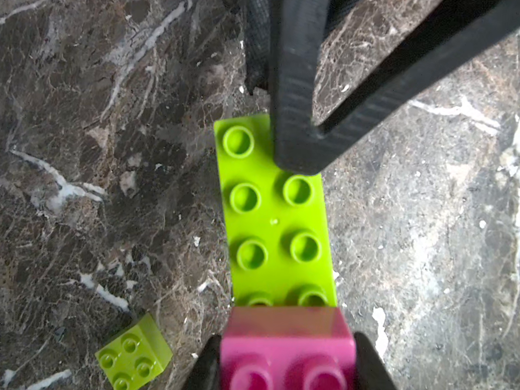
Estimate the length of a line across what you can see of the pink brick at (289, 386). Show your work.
Physical size ≈ 2.7 cm
Edge pixels: (223, 386), (352, 386)
Apparent size = 352 - 223 = 129 px
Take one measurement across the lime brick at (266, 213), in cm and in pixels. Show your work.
Physical size ≈ 3.1 cm
Edge pixels: (224, 219), (325, 206)
Apparent size = √((325 - 224)² + (219 - 206)²) = 102 px
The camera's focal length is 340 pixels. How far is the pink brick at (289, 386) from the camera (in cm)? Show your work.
Depth = focal length × physical size / apparent size = 340 × 2.7 / 129 = 7.1 cm
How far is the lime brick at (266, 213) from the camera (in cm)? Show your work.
Depth = focal length × physical size / apparent size = 340 × 3.1 / 102 = 10.3 cm
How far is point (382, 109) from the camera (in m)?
0.09
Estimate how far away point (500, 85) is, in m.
0.23
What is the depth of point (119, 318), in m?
0.23
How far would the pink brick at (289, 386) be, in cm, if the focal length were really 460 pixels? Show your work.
Depth = focal length × physical size / apparent size = 460 × 2.7 / 129 = 9.6 cm
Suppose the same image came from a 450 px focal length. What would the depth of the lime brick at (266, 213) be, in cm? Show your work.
Depth = focal length × physical size / apparent size = 450 × 3.1 / 102 = 13.7 cm
